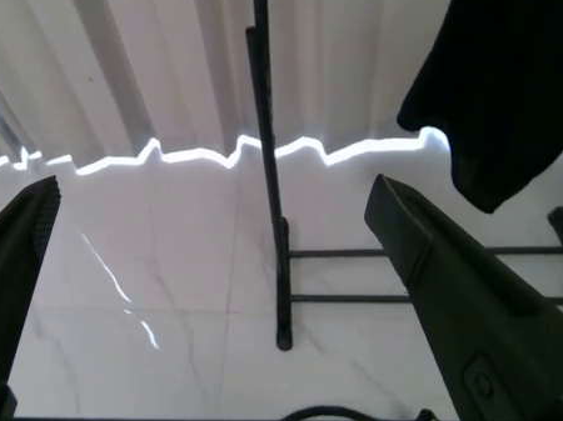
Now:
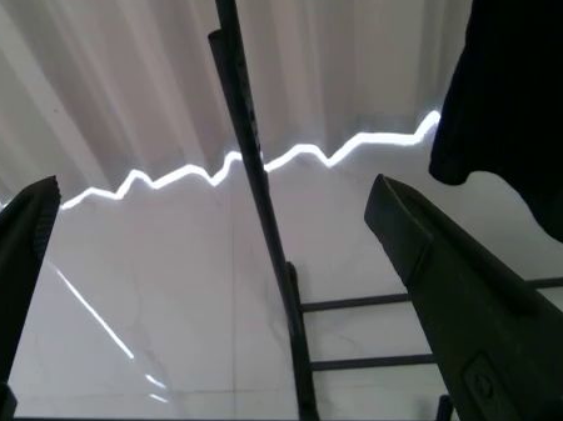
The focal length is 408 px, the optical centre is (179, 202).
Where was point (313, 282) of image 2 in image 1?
[301, 234]
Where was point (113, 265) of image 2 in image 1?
[128, 216]
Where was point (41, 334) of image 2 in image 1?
[65, 269]
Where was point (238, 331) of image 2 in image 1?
[234, 275]
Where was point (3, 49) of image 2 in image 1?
[53, 19]
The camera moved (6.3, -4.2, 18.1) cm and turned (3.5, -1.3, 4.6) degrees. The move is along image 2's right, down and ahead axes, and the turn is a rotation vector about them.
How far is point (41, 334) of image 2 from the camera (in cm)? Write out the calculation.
In image 1: (65, 269)
Lens distortion: small
With the camera's turn undone = (65, 269) rotated by (-3.5, 1.3, -4.6) degrees = (80, 303)
Shift in x = 80 - 41 = 39 px
Pixels from centre = 80 - 179 = -99 px
Depth = (focal length · move right - pixels from centre · move ahead) / shift = (408 · 6.3 - (-99) · 18.1) / 39 = (2570.4 - (-1791.9)) / 39 = 4362.3 / 39 = 111.9 cm
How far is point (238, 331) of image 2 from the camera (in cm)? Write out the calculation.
In image 1: (234, 275)
Lens distortion: small
With the camera's turn undone = (234, 275) rotated by (-3.5, 1.3, -4.6) degrees = (251, 296)
Shift in y = 296 - 331 = -35 px
Pixels from centre = 296 - 202 = 94 px
Depth = (focal length · move down - pixels from centre · move ahead) / shift = (408 · (-4.2) - 94 · 18.1) / (-35) = (-1713.6 - 1701.4) / (-35) = -3415 / (-35) = 97.6 cm
